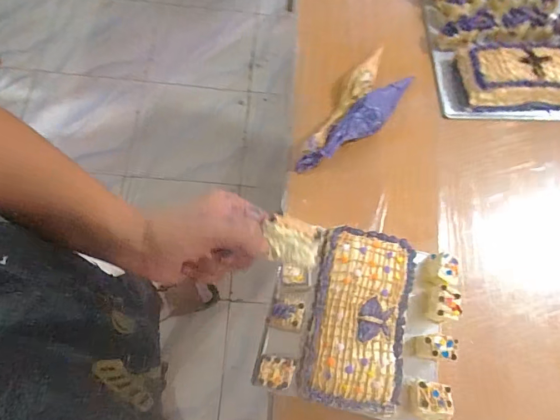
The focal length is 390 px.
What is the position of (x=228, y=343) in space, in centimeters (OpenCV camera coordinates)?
(-15.5, 40.4, 118.3)

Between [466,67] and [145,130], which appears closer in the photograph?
[466,67]

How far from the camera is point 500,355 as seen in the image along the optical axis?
19.98 inches

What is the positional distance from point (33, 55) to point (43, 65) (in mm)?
51

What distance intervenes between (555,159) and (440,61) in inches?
9.33

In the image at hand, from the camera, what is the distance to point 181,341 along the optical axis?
1194mm

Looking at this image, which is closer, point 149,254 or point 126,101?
point 149,254

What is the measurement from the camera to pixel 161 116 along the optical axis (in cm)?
144.7

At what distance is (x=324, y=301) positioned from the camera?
441mm

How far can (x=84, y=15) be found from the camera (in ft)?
5.067

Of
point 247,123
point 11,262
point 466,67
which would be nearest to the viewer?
point 11,262

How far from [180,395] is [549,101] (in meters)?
1.123

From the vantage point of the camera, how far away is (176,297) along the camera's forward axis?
1116mm

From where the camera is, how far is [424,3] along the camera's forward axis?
709mm

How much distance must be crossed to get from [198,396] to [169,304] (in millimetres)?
280

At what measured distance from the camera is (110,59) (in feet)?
4.857

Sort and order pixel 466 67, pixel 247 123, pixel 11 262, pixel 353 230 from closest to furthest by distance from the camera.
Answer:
pixel 11 262
pixel 353 230
pixel 466 67
pixel 247 123

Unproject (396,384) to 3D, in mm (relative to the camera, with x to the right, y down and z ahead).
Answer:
(122, 182, 409)

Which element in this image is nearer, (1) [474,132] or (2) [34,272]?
(2) [34,272]

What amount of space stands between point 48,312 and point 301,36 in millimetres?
775

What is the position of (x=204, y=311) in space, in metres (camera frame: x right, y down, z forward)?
(-0.233, 0.316, 1.214)

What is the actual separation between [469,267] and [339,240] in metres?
0.211

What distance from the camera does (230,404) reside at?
3.643 feet
